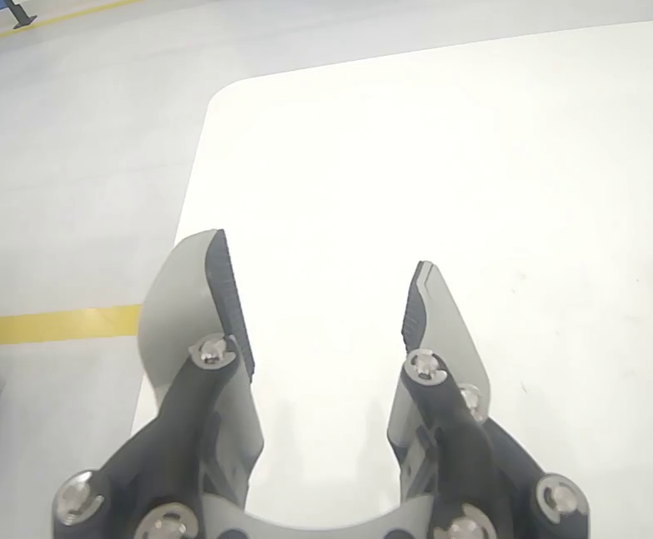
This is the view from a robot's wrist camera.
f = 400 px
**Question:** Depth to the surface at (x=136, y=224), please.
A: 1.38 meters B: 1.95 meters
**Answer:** A

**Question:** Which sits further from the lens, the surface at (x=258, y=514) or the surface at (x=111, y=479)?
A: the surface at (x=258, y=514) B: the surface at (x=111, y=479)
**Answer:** A

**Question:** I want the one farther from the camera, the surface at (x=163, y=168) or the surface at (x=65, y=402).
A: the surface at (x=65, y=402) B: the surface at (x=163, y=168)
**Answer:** B

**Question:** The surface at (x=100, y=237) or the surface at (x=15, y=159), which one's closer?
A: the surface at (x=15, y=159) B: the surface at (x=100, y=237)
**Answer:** B

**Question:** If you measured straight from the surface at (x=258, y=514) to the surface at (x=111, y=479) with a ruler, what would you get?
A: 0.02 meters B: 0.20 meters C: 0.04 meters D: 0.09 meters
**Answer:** B

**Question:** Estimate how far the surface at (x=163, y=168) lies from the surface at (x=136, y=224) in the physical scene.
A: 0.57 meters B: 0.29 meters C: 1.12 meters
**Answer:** B

